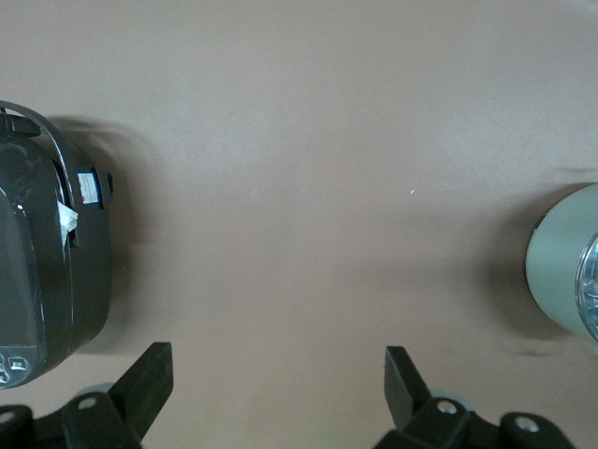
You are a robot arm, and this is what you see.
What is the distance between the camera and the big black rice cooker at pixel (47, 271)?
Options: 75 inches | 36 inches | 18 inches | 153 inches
18 inches
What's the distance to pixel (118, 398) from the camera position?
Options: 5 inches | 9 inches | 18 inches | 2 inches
5 inches
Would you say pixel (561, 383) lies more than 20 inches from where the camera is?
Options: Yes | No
Yes
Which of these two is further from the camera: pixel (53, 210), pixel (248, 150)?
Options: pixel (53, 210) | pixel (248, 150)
pixel (248, 150)
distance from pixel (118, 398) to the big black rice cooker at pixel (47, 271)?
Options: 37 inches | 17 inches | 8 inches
17 inches
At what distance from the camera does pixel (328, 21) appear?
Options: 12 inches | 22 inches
22 inches
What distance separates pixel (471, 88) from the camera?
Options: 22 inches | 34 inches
22 inches
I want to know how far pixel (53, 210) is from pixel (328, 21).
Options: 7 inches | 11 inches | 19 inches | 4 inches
19 inches
